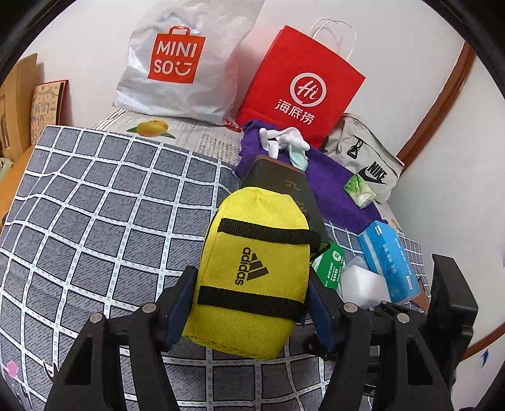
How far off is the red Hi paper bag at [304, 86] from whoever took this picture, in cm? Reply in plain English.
The camera is separated from the red Hi paper bag at [304, 86] by 34.0 cm.
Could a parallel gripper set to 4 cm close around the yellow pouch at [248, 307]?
nope
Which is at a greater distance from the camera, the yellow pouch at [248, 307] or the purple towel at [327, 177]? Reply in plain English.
Of the yellow pouch at [248, 307] and the purple towel at [327, 177], the one with the larger depth is the purple towel.
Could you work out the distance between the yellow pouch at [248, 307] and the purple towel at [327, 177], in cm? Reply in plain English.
The estimated distance from the purple towel at [327, 177] to the yellow pouch at [248, 307] is 42.2 cm.
